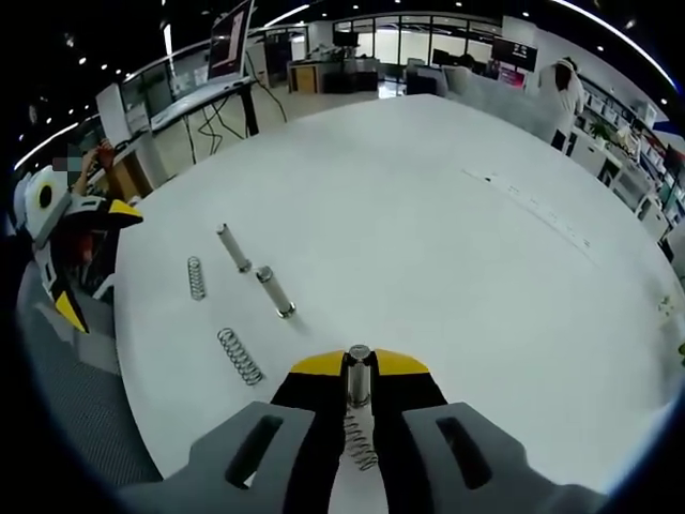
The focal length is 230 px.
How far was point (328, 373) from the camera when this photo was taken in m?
0.083

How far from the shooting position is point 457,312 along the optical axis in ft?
0.599

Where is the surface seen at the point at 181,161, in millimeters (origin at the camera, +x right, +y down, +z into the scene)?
(-2045, -1132, 2002)

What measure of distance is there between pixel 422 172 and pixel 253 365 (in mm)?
343

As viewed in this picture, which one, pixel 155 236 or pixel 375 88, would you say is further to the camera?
pixel 375 88

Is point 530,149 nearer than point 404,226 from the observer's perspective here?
No

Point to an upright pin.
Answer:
[358, 368]

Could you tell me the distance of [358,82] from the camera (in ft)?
11.246

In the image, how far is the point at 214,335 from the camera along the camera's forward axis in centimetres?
17.2

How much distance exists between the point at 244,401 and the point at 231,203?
0.874 ft

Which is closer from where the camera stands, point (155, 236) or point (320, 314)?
point (320, 314)

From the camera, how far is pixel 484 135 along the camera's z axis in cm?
48.7

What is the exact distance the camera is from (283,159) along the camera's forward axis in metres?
0.378

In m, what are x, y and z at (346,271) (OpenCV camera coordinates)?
(-0.005, 0.016, 0.217)

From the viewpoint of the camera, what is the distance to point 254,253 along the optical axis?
235mm

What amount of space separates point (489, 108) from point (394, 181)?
869 millimetres

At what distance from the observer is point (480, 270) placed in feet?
0.690

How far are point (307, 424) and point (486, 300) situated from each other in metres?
0.197
